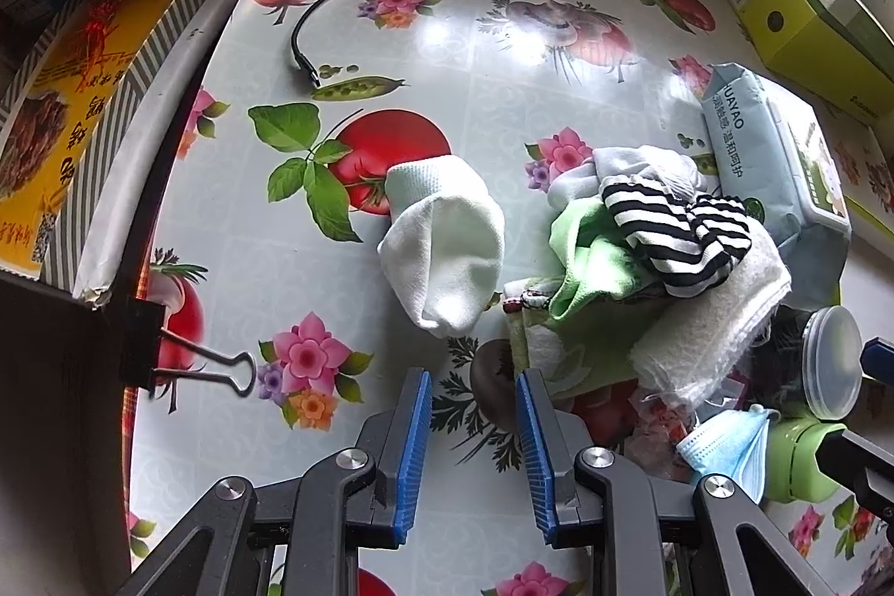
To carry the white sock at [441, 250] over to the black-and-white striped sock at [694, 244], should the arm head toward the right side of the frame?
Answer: yes
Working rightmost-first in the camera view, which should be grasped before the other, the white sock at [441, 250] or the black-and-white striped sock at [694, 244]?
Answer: the black-and-white striped sock
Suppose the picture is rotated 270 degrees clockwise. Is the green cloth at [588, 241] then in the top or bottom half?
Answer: top
